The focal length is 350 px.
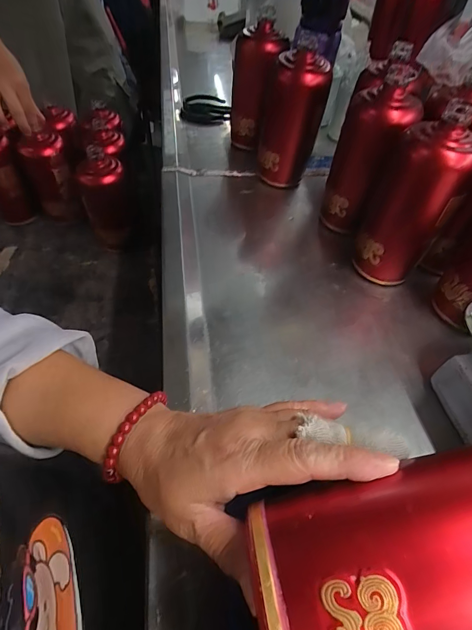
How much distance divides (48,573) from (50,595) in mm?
12

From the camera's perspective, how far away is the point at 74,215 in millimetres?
695

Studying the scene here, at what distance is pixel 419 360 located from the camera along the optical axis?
35.8 cm

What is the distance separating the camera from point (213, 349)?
1.130 ft

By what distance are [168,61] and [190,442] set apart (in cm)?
101.9

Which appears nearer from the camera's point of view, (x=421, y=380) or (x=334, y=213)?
(x=421, y=380)

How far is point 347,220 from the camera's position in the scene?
0.465m

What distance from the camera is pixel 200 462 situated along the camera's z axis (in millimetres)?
186

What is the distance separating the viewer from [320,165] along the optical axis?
2.079 ft

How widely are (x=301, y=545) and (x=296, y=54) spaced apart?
52.5 centimetres

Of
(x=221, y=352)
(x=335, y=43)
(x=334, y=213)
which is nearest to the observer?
(x=221, y=352)

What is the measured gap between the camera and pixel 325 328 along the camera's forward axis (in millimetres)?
387

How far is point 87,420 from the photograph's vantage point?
0.749 ft

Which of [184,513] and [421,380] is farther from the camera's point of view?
[421,380]

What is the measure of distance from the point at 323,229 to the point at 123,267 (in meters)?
0.369

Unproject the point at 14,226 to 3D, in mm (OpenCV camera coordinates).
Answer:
(-460, -184, 720)

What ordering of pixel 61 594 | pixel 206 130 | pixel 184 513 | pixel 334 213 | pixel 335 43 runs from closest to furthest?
pixel 184 513
pixel 61 594
pixel 334 213
pixel 335 43
pixel 206 130

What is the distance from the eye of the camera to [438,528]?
15.8 cm

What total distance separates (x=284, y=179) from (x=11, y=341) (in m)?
0.448

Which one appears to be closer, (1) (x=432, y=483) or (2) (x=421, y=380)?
(1) (x=432, y=483)

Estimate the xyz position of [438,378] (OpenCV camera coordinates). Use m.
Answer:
(0.191, 0.060, 0.327)

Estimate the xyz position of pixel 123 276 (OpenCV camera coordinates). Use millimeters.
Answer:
(-208, -71, 641)
